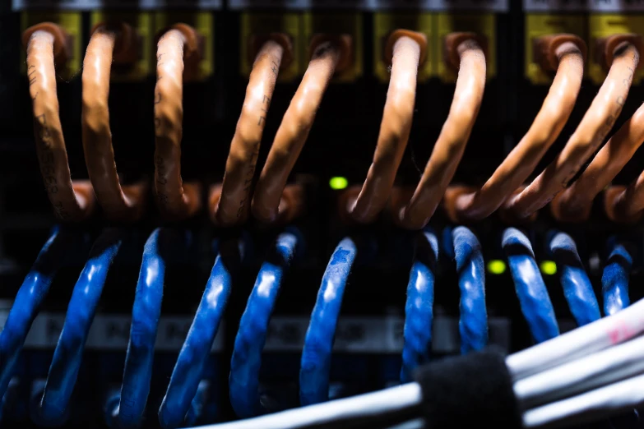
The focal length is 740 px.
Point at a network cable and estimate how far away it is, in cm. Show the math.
Position in the image: (99, 122)
Edge pixels: (100, 25), (112, 219)
Size in the image = √((112 - 100)² + (219 - 25)²) = 194 px
Real size ≈ 4.5 cm
Depth = focal length · real size / size in the image = 740 · 4.5 / 194 = 17.2 cm
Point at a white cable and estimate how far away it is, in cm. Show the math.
Position in the image: (335, 409)
Edge pixels: (198, 427), (422, 394)
Size in the image = √((422 - 198)² + (427 - 394)²) = 226 px
Real size ≈ 4.8 cm
Depth = focal length · real size / size in the image = 740 · 4.8 / 226 = 15.7 cm
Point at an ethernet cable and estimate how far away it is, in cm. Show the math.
Position in the image: (49, 124)
Edge pixels: (38, 24), (69, 219)
Size in the image = √((69 - 38)² + (219 - 24)²) = 197 px
Real size ≈ 4.6 cm
Depth = focal length · real size / size in the image = 740 · 4.6 / 197 = 17.3 cm
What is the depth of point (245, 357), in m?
0.168
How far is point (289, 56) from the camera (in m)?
0.187
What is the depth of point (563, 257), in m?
0.182
